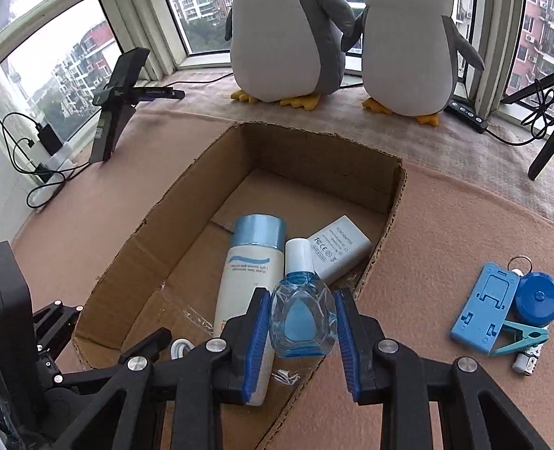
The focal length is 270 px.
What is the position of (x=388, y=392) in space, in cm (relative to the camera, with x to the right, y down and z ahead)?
(3.0, 4.8, 6.0)

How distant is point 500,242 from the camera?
0.180m

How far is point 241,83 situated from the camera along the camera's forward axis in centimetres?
36.4

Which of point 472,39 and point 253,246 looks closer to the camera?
point 253,246

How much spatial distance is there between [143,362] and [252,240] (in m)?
0.137

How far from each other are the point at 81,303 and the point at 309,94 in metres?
0.411

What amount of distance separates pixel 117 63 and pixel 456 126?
0.588 m

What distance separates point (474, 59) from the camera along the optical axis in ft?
0.626

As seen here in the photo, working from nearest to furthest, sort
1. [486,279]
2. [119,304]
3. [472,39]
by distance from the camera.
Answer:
[486,279], [119,304], [472,39]

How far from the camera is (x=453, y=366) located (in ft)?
0.197

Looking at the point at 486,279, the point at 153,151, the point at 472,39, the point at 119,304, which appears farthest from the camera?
the point at 153,151

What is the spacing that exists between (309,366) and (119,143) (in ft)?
1.598

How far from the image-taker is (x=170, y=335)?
196 millimetres

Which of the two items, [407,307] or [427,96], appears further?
[427,96]

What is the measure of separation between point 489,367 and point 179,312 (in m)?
0.260

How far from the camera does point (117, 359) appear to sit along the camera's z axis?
189 mm

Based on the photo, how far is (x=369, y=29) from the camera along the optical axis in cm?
23.2

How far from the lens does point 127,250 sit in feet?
0.635

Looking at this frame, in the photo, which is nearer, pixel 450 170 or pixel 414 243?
pixel 414 243

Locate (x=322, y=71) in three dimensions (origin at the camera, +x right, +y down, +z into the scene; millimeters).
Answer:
(56, -203, 305)

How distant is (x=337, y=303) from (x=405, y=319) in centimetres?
10.6

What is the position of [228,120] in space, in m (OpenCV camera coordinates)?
(-0.073, -0.153, 0.364)

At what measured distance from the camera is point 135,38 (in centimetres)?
47.1
